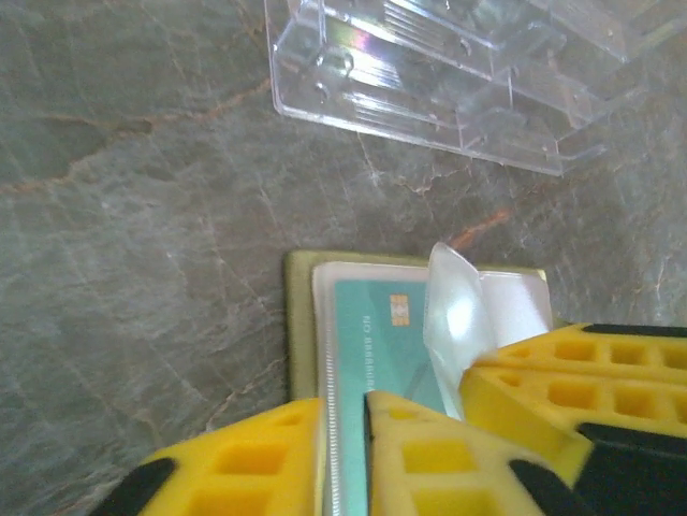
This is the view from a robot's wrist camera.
- Still short of the teal credit card at (386, 344) after the jaws advance 0.03 metres straight ahead? Answer in JSON.
- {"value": true}
- How far should the hand move laterally to line up with the teal credit card at (386, 344)? I need it in metres. Answer in JSON. Use signs: + is right.
- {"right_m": 0.015}
